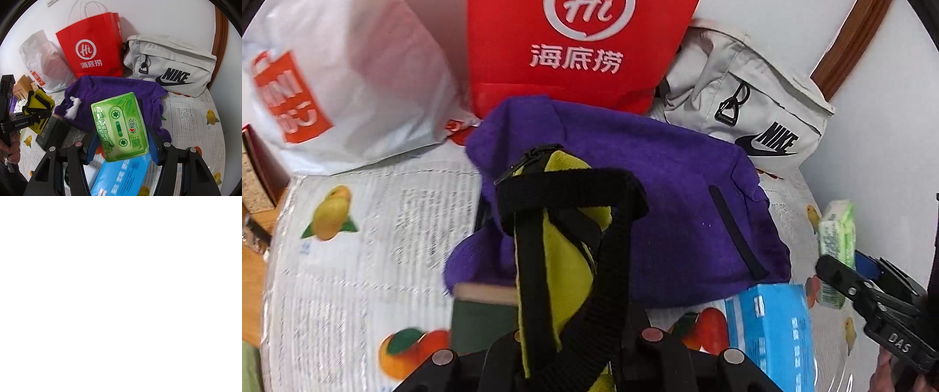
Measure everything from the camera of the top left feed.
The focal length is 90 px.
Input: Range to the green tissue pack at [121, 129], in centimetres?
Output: 9.7 cm.
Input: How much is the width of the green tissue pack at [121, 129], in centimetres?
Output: 5.2 cm
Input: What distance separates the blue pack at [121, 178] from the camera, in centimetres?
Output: About 12.8 cm from the camera.
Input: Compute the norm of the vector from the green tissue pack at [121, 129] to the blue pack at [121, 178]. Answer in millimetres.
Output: Around 112 mm.
